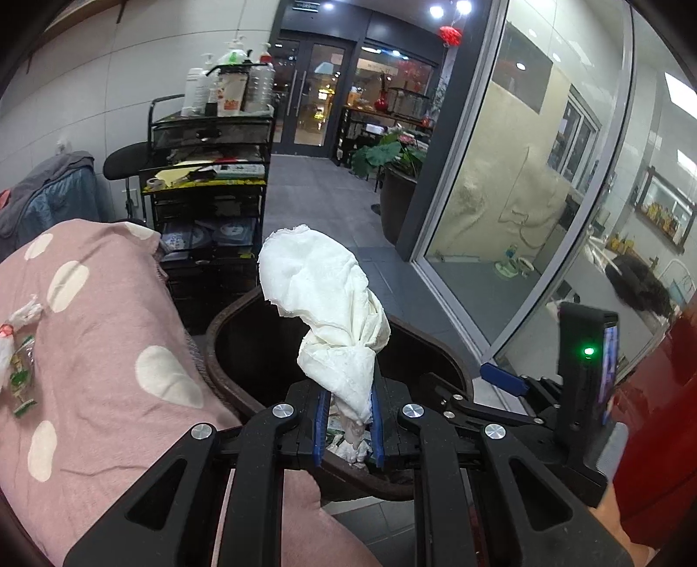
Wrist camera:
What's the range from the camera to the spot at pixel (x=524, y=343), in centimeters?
Looks like 102.2 cm.
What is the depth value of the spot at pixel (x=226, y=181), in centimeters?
Estimated at 53.5 cm.
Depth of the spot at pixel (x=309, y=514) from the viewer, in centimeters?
Roughly 15.0 cm from the viewpoint.
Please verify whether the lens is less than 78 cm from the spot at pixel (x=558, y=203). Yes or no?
No
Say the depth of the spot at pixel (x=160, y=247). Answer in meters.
About 0.376 m.
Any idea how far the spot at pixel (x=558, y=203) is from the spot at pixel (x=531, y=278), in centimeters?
I'd say 77.0 cm.
